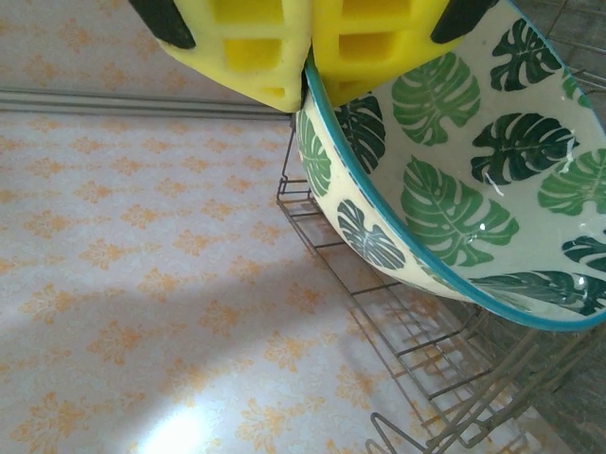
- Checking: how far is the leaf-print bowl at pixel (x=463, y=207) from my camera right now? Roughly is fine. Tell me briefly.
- Maybe 140mm.
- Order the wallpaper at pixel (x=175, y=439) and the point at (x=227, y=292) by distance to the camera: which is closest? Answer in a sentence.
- It looks like the wallpaper at pixel (x=175, y=439) is nearer.
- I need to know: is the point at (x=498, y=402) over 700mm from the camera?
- No.
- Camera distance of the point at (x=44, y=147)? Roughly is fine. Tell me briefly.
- Depth: 645mm.
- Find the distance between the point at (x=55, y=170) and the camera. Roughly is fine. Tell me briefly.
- Somewhere near 605mm.
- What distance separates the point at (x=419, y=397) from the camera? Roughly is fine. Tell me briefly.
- About 463mm.
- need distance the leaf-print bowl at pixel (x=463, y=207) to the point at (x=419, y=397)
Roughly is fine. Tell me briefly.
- Roughly 400mm in a straight line.
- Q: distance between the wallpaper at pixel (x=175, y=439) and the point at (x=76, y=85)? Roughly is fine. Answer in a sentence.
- I'd say 706mm.
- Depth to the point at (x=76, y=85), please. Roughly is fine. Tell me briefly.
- About 740mm.
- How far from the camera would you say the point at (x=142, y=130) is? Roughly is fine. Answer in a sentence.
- It's about 770mm away.
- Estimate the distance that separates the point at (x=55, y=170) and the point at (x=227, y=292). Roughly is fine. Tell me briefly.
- Around 367mm, point to point.
